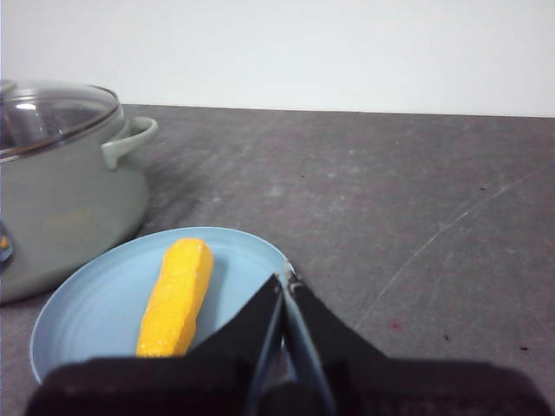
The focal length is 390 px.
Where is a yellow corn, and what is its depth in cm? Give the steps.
Position in the image: (168, 325)
Edges: (151, 292), (201, 306)
Apparent span = √((201 - 151)² + (306 - 292)²) = 52 px
Actual span ≈ 3.9 cm
Depth = focal length × actual span / apparent span = 390 × 3.9 / 52 = 29.2 cm
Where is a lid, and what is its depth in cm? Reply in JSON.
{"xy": [43, 113], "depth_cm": 44.1}
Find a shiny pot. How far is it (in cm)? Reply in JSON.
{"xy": [75, 195], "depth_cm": 32.7}
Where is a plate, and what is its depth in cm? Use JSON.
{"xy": [91, 316], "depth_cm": 32.1}
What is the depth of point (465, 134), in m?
0.627
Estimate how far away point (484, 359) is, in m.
0.276
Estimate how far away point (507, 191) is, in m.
0.469
